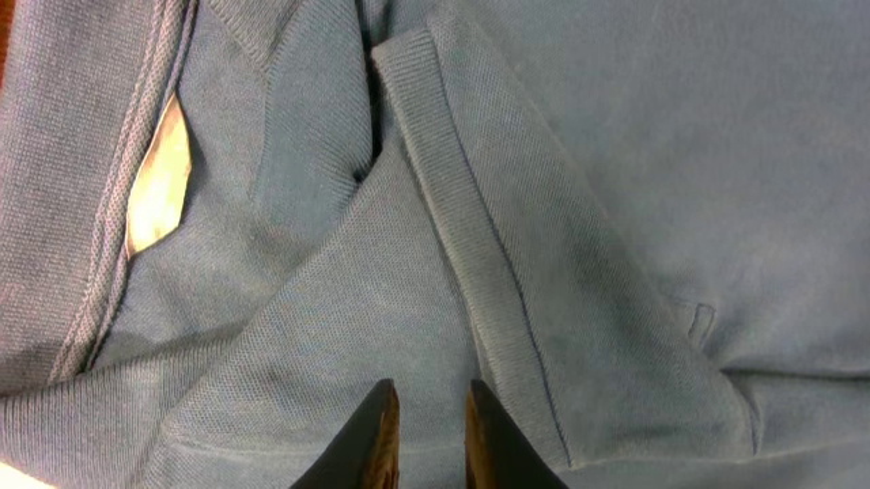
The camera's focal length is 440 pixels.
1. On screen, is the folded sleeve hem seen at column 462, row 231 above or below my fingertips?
The folded sleeve hem seen at column 462, row 231 appears above the fingertips in the image.
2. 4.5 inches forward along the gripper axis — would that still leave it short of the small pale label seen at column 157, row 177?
no
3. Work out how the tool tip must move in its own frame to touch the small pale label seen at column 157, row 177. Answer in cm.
It's 8.4 centimeters left, 3.2 centimeters up and 5.8 centimeters forward in the gripper's frame.
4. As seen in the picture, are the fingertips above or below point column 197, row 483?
The fingertips appear above point column 197, row 483 in the picture.
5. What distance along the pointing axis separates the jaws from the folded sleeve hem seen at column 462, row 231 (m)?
That'd be 0.065 meters.
